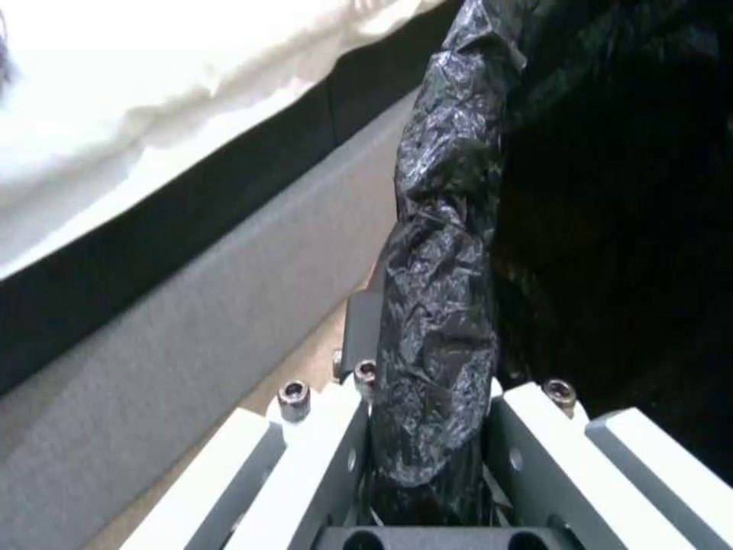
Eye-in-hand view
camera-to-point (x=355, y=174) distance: 627 mm.
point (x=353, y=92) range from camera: 618 mm.
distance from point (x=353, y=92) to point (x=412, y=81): 240 mm.
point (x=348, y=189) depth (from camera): 617 mm.
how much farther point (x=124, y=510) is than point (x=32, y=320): 124 mm.
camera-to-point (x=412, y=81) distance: 807 mm.
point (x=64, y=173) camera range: 255 mm.
